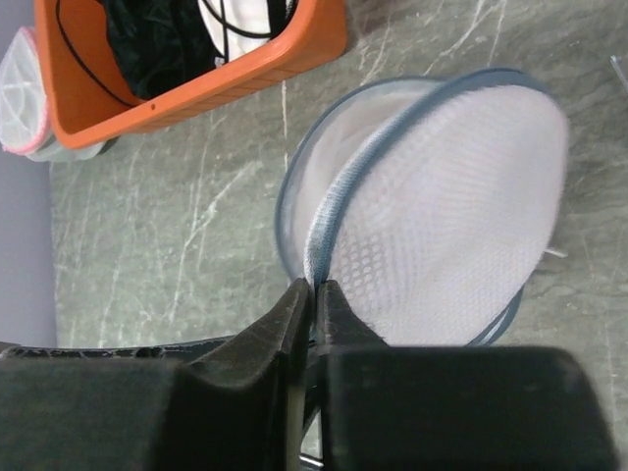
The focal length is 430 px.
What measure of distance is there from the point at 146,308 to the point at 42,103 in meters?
0.289

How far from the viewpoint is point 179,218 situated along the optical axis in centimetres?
54.6

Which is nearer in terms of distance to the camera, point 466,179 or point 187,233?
point 466,179

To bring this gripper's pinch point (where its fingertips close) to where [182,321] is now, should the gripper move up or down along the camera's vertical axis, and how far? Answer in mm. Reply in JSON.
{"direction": "down", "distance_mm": 92}

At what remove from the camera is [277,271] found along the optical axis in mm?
459

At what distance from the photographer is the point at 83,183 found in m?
0.669

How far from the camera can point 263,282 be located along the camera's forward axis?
0.471m

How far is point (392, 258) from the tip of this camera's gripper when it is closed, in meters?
0.038

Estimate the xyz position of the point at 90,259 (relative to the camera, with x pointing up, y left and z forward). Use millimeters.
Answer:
(-37, 344, 669)

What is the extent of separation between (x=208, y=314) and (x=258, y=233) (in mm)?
130

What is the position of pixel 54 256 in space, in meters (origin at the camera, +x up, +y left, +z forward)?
(-0.036, 0.437, 0.733)

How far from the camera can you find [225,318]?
507mm

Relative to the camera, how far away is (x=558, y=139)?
20.0cm

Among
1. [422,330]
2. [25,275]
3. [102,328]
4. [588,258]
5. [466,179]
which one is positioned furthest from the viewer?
[25,275]

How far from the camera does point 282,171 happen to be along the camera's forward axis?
44.9 centimetres

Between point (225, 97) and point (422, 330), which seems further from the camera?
point (225, 97)

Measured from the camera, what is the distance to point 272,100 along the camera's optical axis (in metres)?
0.454

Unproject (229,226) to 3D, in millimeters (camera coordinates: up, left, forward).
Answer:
(11, 98, 497)

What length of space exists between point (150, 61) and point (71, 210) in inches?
13.34

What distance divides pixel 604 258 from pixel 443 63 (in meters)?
0.197

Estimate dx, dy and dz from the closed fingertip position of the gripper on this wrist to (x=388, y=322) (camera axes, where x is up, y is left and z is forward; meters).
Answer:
(-0.020, -0.032, 0.038)

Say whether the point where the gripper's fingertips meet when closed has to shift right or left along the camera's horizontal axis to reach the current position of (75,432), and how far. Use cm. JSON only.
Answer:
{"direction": "left", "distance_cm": 1.8}

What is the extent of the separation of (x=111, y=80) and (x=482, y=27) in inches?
17.56

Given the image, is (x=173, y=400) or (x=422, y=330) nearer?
(x=173, y=400)

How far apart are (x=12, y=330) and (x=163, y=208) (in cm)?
37.1

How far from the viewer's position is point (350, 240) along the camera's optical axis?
0.154 m

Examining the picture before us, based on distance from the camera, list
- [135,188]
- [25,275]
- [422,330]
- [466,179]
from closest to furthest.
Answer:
[466,179] → [422,330] → [135,188] → [25,275]
